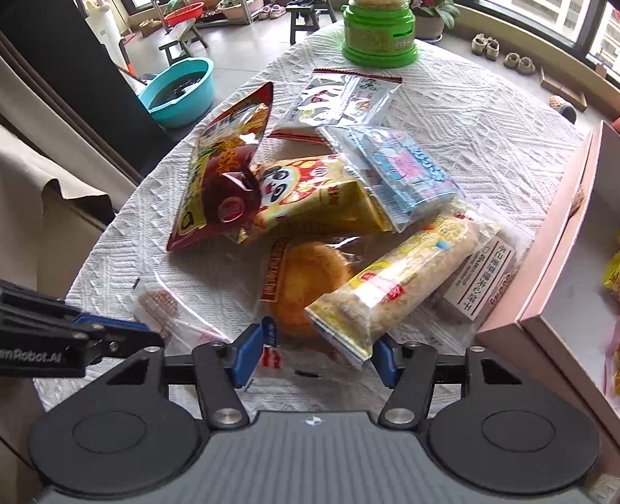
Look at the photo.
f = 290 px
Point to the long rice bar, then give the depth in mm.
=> column 404, row 278, 123 millimetres
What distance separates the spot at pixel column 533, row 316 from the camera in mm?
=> 93 millimetres.
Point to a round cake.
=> column 306, row 283
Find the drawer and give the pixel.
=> I don't see the drawer anywhere in the frame.
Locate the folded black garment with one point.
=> This photo doesn't show any folded black garment.
